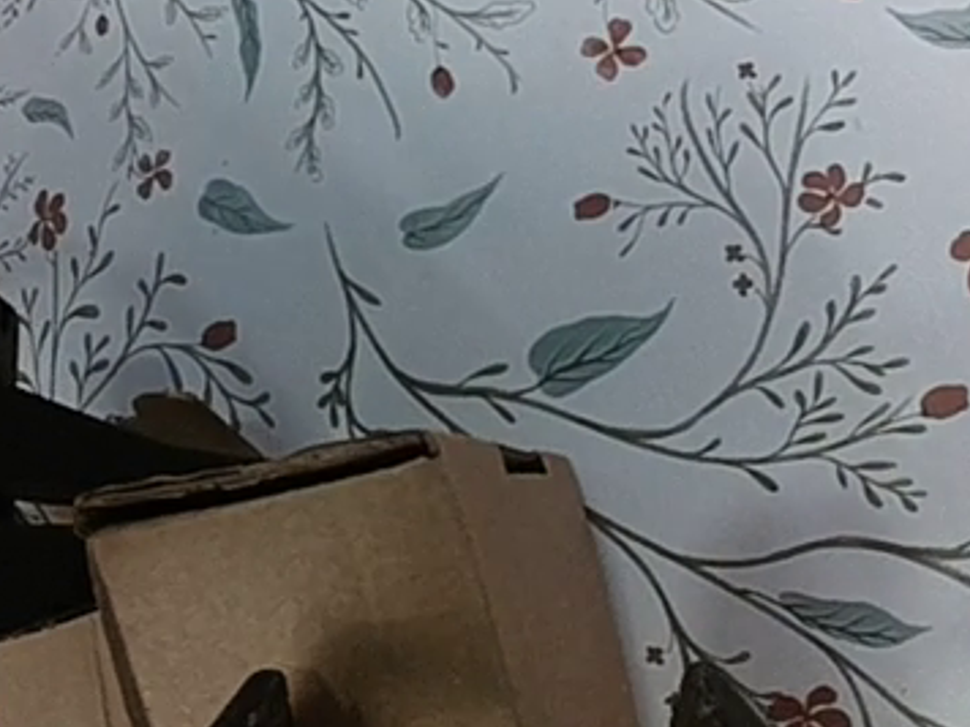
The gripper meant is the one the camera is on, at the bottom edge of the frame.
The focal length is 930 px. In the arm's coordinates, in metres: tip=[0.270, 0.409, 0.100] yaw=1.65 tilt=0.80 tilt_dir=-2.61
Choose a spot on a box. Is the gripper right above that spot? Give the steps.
Box: at (415, 575)
Spot straight below the gripper: (480, 709)
Gap right in the image ≈ -0.006 m
Gap up in the image ≈ 0.016 m
Image right, in the arm's axes = (cos(yaw), sin(yaw)) = (cos(1.65), sin(1.65)) = (-0.079, 0.997)
Image up, in the arm's axes = (-sin(yaw), cos(yaw)) = (-0.997, -0.079)
Move = gap right · image right + gap up · image up = -0.006 · (-0.079, 0.997) + 0.016 · (-0.997, -0.079) = (-0.015, -0.007) m
Target = tip + move = (0.270, 0.409) + (-0.015, -0.007) = (0.255, 0.402) m
Distance to move = √((-0.015)² + (-0.007)²) = 0.017 m
Lined up (within 0.02 m)? 0.017 < 0.02, so yes
